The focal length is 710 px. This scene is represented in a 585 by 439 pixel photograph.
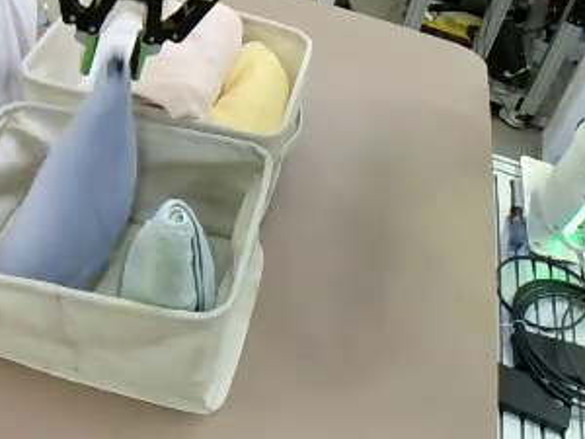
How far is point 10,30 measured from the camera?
2.632 ft

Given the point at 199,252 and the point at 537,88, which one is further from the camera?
the point at 537,88

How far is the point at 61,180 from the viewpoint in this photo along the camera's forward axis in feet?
1.815

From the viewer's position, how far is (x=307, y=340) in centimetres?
68.5

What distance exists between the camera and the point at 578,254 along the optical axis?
1066 mm

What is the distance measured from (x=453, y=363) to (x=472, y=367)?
22 mm

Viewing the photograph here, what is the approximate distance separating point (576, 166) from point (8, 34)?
2.727 feet

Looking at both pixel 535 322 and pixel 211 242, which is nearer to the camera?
pixel 211 242

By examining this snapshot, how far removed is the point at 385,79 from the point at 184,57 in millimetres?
426

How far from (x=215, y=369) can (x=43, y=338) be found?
149 millimetres

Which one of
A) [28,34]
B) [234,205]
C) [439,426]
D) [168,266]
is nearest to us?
[168,266]

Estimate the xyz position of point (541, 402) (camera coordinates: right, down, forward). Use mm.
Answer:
(321, 234, 852)

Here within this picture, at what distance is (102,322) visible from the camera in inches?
20.77

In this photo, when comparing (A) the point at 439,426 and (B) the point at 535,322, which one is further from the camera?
(B) the point at 535,322

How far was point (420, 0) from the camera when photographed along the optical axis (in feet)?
8.113

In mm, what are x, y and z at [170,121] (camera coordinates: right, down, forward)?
(-117, -94, 669)

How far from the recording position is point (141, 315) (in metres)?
0.508

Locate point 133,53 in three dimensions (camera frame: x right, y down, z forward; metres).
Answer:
(-0.126, -0.133, 0.544)

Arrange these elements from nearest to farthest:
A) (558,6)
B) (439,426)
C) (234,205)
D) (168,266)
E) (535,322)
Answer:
(168,266)
(439,426)
(234,205)
(535,322)
(558,6)

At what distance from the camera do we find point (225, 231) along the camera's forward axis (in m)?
0.739

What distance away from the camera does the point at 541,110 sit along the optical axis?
108.66 inches

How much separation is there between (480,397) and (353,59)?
58.9 cm

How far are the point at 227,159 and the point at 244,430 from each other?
255 mm
